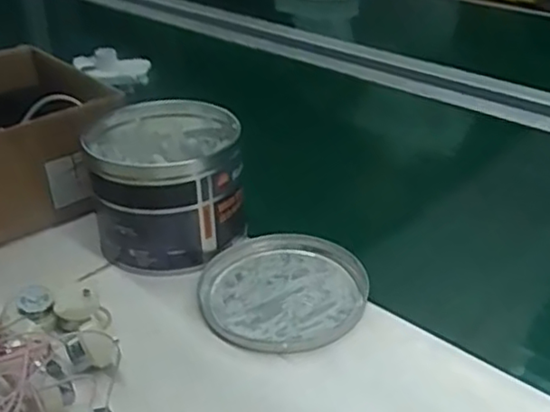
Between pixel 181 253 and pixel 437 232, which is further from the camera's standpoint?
pixel 437 232

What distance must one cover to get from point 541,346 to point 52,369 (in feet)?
1.130

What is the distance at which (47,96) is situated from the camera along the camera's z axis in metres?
0.635

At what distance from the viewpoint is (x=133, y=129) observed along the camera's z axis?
0.592 meters

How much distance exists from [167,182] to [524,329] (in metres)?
0.289

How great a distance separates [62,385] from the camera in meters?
0.404

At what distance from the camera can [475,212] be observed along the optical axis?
1.961 feet

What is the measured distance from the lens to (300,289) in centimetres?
51.4

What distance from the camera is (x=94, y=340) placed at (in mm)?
436

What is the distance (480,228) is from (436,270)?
0.243ft

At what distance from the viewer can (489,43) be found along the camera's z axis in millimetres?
1344

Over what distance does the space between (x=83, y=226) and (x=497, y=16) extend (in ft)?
3.251

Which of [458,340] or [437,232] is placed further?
[437,232]

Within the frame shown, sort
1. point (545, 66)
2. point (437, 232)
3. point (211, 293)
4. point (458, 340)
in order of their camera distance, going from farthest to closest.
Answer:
point (545, 66)
point (437, 232)
point (211, 293)
point (458, 340)

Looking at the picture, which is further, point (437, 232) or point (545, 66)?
point (545, 66)

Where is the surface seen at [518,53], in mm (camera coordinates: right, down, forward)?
(495, -309, 1302)

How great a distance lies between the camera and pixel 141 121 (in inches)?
23.28

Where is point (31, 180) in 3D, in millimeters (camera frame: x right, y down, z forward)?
(-207, -22, 558)

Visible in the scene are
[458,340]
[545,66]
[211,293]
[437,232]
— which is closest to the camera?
[458,340]

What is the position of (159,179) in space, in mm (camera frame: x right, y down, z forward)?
(-86, -20, 489)

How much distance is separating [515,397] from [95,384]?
10.78 inches

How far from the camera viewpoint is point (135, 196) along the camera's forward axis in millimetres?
493

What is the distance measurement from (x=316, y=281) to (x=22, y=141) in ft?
0.858
